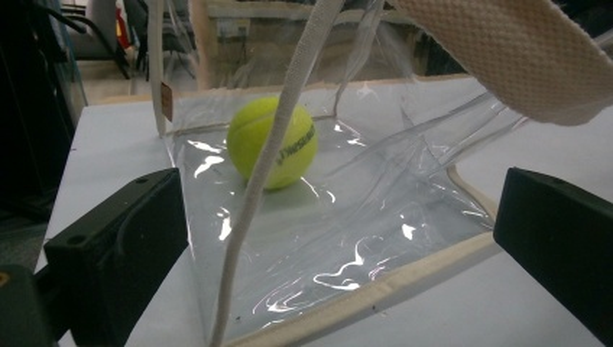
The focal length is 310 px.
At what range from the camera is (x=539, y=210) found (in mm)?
78

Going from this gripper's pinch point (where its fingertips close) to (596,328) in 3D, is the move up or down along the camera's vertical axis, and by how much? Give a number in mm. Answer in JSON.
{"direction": "down", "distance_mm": 31}

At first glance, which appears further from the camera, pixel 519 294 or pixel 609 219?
pixel 519 294

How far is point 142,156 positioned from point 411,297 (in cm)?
24.8

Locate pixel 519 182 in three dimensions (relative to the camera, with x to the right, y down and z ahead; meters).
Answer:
(0.057, 0.002, 0.084)

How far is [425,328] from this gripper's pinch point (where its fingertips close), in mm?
100

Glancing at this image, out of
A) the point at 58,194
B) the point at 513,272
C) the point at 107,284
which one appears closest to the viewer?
the point at 107,284

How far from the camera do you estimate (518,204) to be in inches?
3.35

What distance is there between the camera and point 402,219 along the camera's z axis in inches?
9.11

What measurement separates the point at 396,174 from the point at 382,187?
0.103ft

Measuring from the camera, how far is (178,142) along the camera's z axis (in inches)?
11.92

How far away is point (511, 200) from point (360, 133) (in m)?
0.289

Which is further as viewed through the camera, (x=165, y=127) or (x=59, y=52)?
(x=59, y=52)

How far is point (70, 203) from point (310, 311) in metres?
0.188

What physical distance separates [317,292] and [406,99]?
1.376 feet

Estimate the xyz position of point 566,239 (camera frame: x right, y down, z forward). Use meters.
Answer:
(0.060, 0.015, 0.072)

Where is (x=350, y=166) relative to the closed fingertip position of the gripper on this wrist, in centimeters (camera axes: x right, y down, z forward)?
(3.1, -0.8, 18.4)

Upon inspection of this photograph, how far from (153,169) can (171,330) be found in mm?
152

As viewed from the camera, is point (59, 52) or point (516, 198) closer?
point (516, 198)

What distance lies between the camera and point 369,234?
0.216m

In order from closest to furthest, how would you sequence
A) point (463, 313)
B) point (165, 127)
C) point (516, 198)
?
point (516, 198) → point (463, 313) → point (165, 127)

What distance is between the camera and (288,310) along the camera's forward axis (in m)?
0.162

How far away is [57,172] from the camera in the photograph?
1.259 metres

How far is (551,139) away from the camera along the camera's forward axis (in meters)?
0.410

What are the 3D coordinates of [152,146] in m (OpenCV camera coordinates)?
(-0.147, -0.026, 0.299)

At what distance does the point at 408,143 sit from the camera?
13.88 inches

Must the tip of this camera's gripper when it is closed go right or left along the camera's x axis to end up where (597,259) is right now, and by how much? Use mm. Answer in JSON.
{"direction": "right", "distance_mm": 52}
